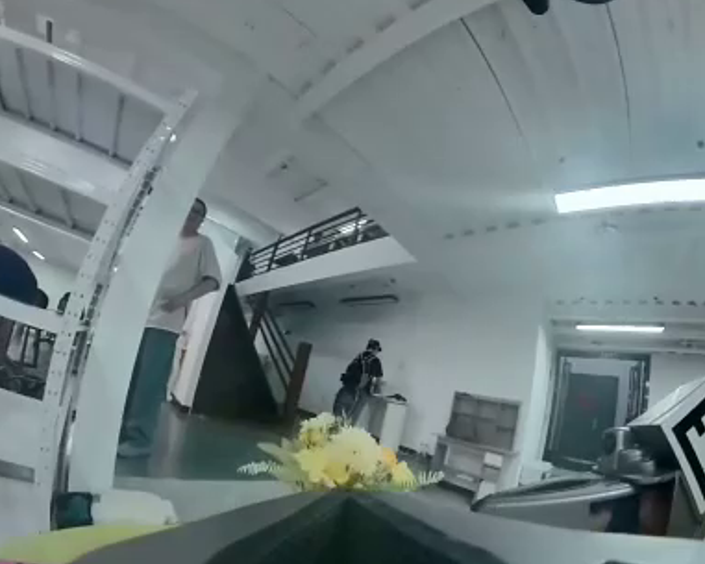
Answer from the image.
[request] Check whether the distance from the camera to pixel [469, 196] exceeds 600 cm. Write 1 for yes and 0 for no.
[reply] 0
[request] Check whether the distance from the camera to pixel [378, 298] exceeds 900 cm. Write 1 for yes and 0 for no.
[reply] 0
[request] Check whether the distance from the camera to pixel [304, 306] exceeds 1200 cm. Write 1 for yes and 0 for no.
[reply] 0
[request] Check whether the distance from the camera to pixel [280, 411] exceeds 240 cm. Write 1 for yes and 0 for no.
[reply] 1
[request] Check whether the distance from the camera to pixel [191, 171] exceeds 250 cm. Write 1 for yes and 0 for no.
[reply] 0
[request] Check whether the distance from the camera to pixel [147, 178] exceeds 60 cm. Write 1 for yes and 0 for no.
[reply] 1
